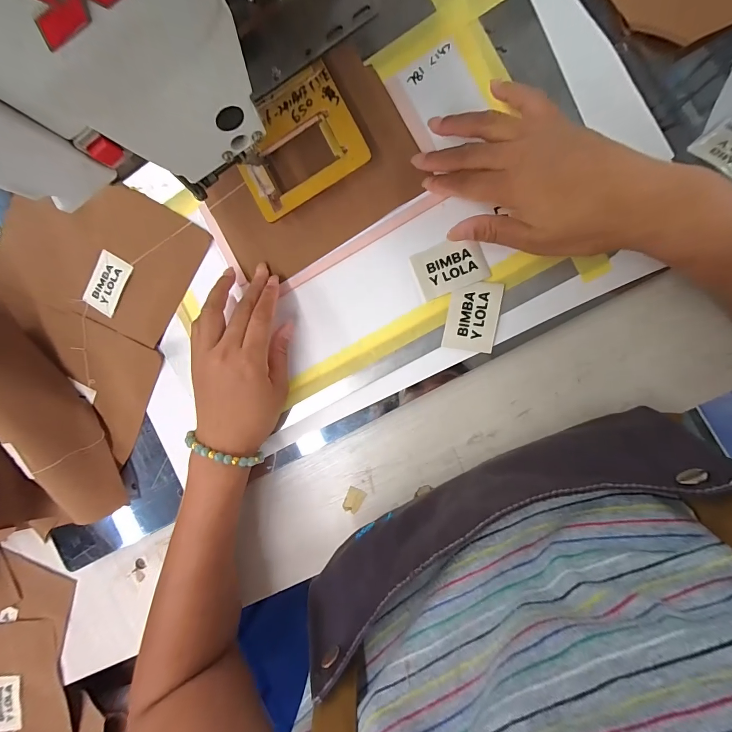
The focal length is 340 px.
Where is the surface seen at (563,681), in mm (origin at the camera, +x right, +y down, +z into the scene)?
(79, 126, 142)

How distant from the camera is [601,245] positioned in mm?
232

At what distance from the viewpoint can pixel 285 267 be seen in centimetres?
31.8

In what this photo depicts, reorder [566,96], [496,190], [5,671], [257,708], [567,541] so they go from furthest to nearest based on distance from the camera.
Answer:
[5,671], [257,708], [566,96], [496,190], [567,541]

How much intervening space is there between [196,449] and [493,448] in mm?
260

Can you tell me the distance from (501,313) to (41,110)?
0.308 metres

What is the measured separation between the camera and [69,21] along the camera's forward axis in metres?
0.123

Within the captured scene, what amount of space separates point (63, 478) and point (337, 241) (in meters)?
0.355

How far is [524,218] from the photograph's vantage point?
0.238 m

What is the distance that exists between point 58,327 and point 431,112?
0.422 m

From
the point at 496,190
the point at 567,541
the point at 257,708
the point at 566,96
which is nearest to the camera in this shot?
the point at 567,541

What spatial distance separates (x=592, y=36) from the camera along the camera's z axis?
269 mm

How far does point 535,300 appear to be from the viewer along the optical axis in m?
0.290

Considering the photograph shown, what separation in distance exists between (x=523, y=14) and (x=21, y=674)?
871 millimetres

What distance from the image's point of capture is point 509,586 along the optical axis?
18.9 cm

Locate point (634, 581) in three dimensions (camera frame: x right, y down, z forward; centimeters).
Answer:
(12.2, 9.8, 16.0)

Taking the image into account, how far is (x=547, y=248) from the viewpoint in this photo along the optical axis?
245mm

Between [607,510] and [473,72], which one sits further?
[473,72]

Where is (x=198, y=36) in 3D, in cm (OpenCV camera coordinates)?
(-7.6, -15.0, 15.1)

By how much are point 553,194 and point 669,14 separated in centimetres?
19.3

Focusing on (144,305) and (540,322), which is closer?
(540,322)

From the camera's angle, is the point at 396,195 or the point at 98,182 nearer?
the point at 98,182

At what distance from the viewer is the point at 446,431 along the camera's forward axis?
326 mm
